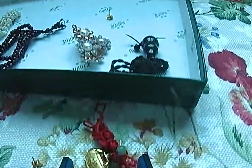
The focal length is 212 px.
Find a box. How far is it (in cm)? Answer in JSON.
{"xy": [65, 83], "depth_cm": 16.7}
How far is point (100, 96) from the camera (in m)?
0.176
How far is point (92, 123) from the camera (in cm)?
16.9
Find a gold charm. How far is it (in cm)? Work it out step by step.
Location: (97, 161)
Endpoints: (84, 163), (108, 163)
Size in the image = 108 - 84 = 24 px
Actual size ≈ 1.7 cm
Depth = focal length × actual size / size in the image = 212 × 1.7 / 24 = 15.0 cm
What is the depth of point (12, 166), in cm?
15.4
